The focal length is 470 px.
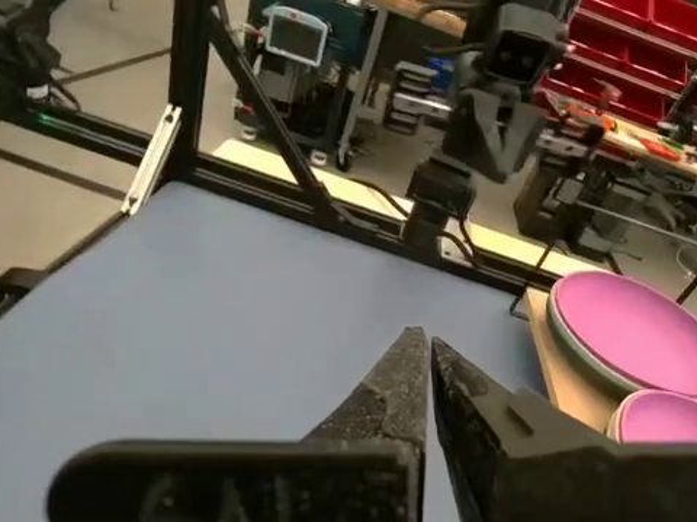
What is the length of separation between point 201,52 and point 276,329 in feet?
1.15

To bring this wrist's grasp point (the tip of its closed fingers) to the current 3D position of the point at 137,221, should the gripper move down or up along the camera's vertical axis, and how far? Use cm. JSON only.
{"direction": "up", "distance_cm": 6.7}

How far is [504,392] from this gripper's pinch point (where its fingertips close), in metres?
0.04

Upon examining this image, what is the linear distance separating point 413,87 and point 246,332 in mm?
282

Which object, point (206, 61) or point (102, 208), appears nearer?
point (206, 61)

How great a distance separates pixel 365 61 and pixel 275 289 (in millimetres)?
2304

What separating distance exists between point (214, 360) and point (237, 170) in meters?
0.35

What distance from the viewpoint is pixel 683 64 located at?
3.22 metres

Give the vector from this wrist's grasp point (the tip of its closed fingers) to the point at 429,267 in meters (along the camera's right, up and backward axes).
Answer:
(0.098, 0.010, -0.557)

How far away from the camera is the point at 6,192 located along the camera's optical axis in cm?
191.6

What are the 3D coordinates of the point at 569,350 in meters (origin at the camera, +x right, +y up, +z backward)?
(0.235, -0.095, -0.483)

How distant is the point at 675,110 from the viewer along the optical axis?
10.679ft

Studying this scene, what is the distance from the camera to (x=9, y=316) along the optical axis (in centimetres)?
42.0

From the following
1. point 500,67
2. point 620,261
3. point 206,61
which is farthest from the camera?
point 620,261

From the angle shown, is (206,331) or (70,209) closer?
(206,331)

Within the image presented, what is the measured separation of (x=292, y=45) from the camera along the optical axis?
8.006 feet

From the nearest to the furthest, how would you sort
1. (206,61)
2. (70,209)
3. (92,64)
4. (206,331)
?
(206,331) < (206,61) < (70,209) < (92,64)

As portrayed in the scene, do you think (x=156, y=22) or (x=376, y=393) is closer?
(x=376, y=393)

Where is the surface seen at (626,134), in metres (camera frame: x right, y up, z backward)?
(1.625, 0.743, -2.643)

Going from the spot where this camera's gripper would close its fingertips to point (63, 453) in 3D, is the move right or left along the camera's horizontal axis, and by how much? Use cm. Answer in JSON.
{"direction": "left", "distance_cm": 22.0}

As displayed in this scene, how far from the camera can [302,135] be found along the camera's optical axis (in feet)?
9.36

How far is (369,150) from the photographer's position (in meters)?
3.07

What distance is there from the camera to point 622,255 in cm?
289.1

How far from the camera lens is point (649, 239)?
10.670 ft

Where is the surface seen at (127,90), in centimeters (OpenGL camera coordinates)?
(-136.8, 105.7, -298.3)

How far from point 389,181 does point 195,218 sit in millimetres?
2229

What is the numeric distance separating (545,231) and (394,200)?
2314 millimetres
